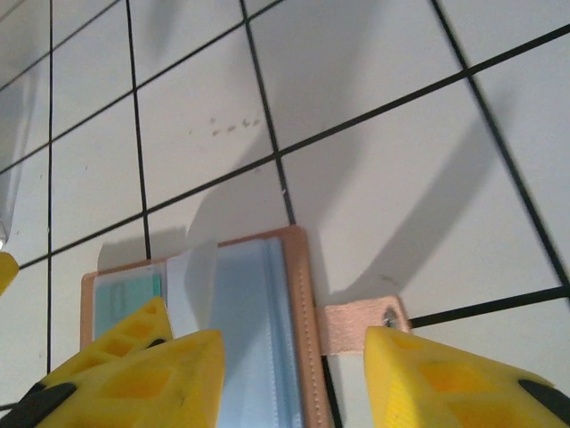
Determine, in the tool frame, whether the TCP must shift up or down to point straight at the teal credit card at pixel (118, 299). down
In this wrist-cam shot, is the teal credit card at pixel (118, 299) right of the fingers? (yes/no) no
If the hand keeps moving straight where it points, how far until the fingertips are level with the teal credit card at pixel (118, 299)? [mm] 105
